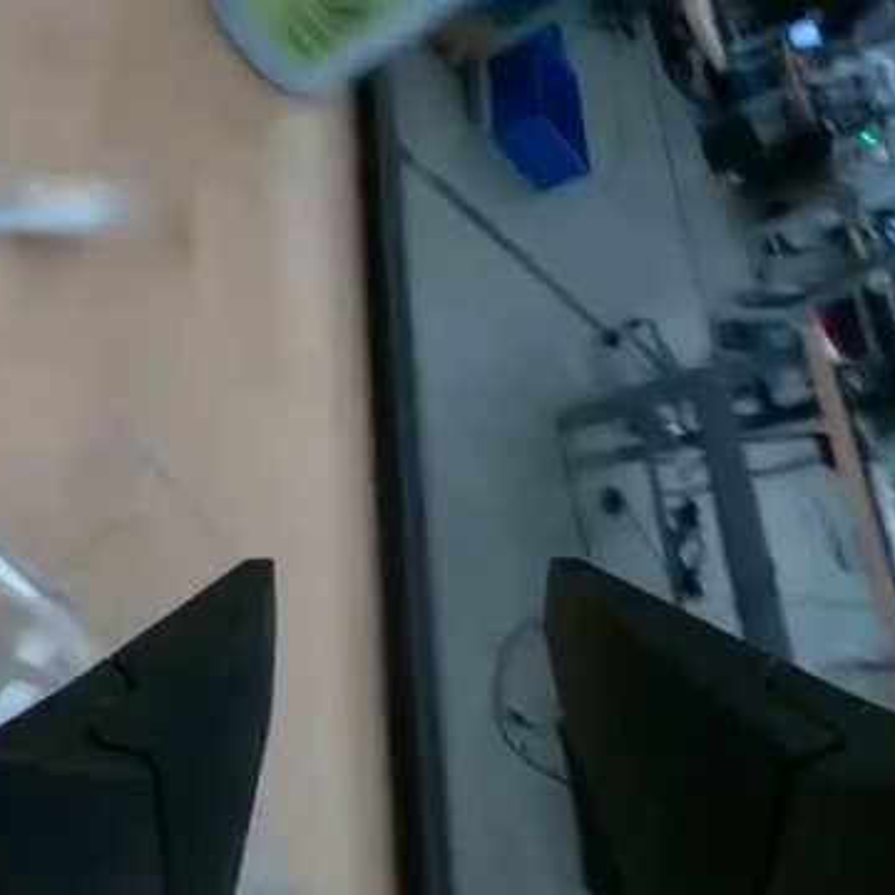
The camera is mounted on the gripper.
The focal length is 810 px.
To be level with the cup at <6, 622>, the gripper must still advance 10.5 centimetres.
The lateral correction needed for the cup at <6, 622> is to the left.
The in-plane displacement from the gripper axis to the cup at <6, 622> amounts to 10.6 centimetres to the left and 7.3 centimetres down.
